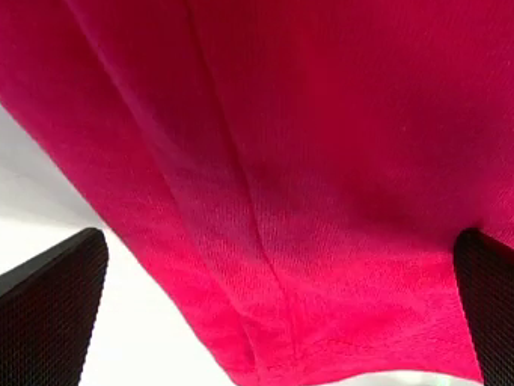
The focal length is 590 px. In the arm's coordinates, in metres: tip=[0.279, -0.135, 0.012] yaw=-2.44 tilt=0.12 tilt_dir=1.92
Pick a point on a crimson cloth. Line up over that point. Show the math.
Crimson cloth: at (312, 42)
Going straight down, the gripper lands at: (279, 243)
Gap right in the picture ≈ 0.005 m
Gap up in the picture ≈ 0.070 m
Picture right, in the arm's axes = (cos(yaw), sin(yaw)) = (cos(-2.44), sin(-2.44)) = (-0.764, -0.645)
Picture up, in the arm's axes = (-sin(yaw), cos(yaw)) = (0.645, -0.764)
Move = gap right × picture right + gap up × picture up = 0.005 × (-0.764, -0.645) + 0.070 × (0.645, -0.764) = (0.041, -0.057) m
New position = tip + move = (0.279, -0.135) + (0.041, -0.057) = (0.320, -0.192) m
Distance to move = √(0.041² + (-0.057)²) = 0.070 m
Lined up to begin with (within 0.02 m)? 0.070 ≥ 0.02, so no
